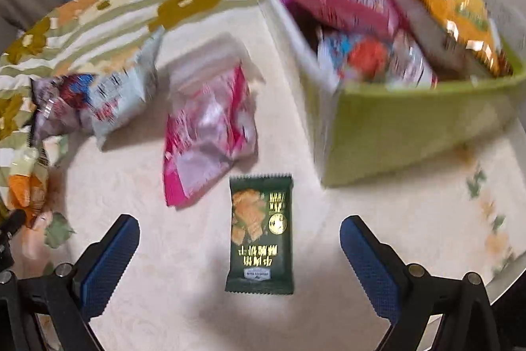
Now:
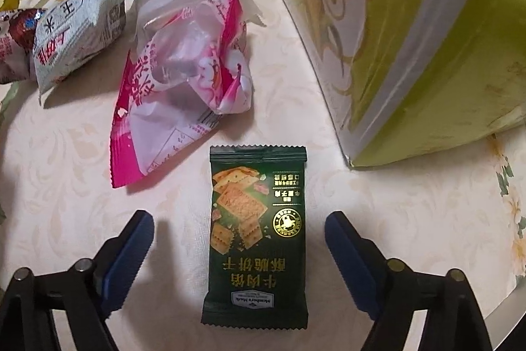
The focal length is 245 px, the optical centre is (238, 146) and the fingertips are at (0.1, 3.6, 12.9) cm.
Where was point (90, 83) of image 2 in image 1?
[139, 131]
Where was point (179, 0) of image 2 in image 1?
[199, 72]
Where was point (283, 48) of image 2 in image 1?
[278, 100]
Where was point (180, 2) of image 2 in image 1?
[200, 74]
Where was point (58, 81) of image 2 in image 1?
[113, 131]
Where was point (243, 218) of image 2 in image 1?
[251, 222]
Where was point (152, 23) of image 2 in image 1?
[182, 90]
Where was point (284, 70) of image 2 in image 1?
[278, 119]
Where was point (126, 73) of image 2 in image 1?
[168, 126]
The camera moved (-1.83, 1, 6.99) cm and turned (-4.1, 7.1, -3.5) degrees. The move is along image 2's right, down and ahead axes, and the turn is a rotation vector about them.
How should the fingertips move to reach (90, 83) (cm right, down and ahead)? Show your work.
Same point in image 1: (139, 131)
Lens distortion: too large to triangulate
Depth by eye ≈ 16.0 cm
Right of the camera ≈ -11.4 cm
Down from the camera ≈ -4.9 cm
Offset = (right, down, depth) - fingertips = (-11.4, -4.9, 16.0) - (0.1, 3.6, 12.9) = (-11.5, -8.5, 3.1) cm
Between the fingers? no
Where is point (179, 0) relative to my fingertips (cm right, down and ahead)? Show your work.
Same point in image 1: (199, 72)
Lens distortion: too large to triangulate
Depth by eye ≈ 15.1 cm
Right of the camera ≈ -4.3 cm
Down from the camera ≈ -10.6 cm
Offset = (right, down, depth) - fingertips = (-4.3, -10.6, 15.1) - (0.1, 3.6, 12.9) = (-4.4, -14.2, 2.2) cm
Between the fingers? no
